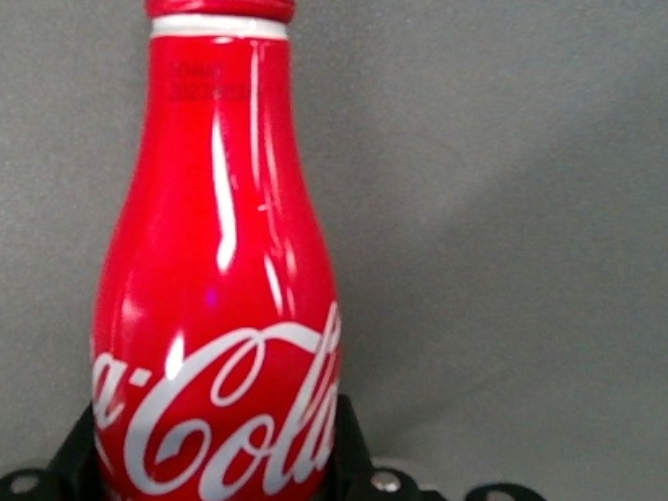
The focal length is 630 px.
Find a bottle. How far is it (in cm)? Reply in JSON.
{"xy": [214, 341], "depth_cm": 10.5}
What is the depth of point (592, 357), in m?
0.156
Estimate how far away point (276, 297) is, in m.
0.108
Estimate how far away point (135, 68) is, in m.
0.144
